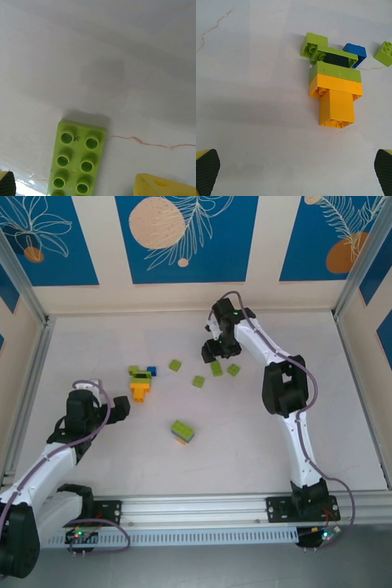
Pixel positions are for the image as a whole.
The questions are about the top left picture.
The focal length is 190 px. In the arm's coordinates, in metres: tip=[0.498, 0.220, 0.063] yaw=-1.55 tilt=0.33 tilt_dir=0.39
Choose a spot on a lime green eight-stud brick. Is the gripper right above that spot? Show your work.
Lime green eight-stud brick: at (75, 173)
Spot straight below the gripper: (80, 155)
Error right in the picture ≈ -0.003 m
Error up in the picture ≈ -0.014 m
Picture right, in the arm's axes = (cos(yaw), sin(yaw)) = (cos(-1.55), sin(-1.55)) = (0.021, -1.000)
Picture up, in the arm's axes = (-sin(yaw), cos(yaw)) = (1.000, 0.021)
Move = error right * picture right + error up * picture up = -0.003 * (0.021, -1.000) + (-0.014) * (1.000, 0.021) = (-0.014, 0.003) m
Goal = tip + move = (0.498, 0.220) + (-0.014, 0.003) = (0.484, 0.223) m
Distance to move = sqrt((-0.014)^2 + 0.003^2) = 0.014 m
Lined up (within 0.02 m)? 0.014 < 0.02, so yes
